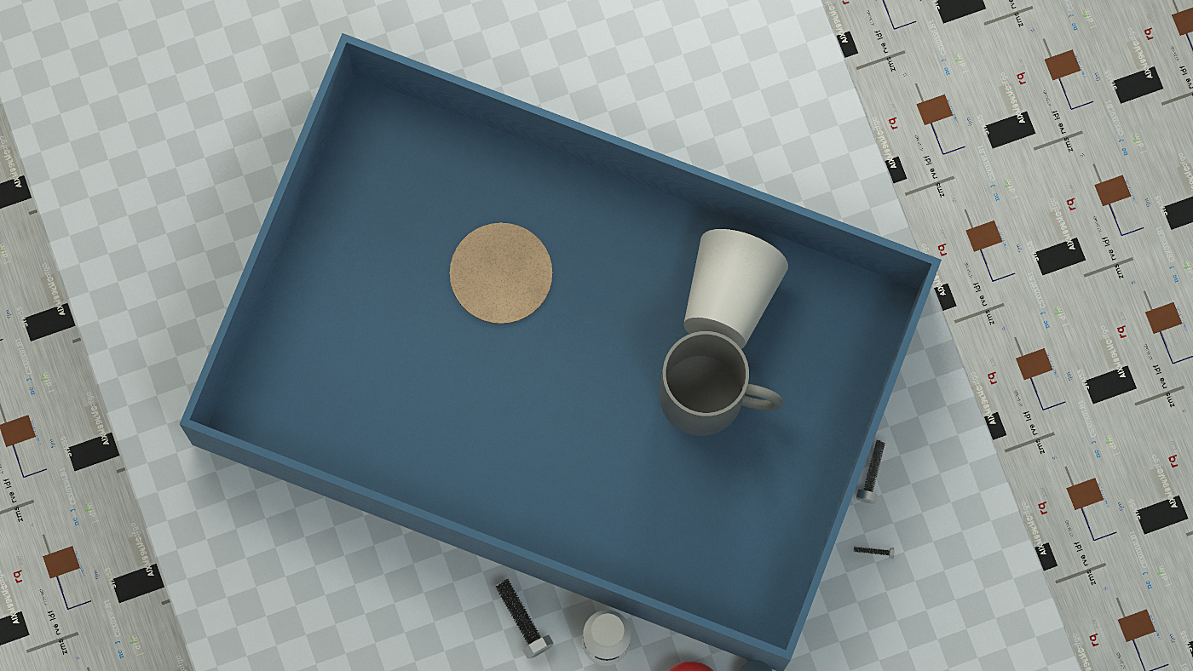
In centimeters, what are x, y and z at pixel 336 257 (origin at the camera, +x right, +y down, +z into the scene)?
(-25.0, -7.5, 340.1)

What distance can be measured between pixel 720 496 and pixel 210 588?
0.491 metres

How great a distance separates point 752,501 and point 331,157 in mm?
524

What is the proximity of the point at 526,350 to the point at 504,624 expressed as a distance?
0.264 m

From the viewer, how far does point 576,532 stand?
3.353m

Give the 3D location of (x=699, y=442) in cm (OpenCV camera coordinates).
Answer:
(9.8, 10.2, 337.1)

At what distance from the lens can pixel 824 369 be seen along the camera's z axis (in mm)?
3386

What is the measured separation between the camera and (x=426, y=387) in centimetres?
337.8

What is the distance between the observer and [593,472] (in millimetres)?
3364

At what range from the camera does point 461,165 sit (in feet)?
11.220

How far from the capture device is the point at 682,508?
3359mm

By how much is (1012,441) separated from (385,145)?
103.5 cm

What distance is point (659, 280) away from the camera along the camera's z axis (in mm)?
3401

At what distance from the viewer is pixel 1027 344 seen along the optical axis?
4.153 m
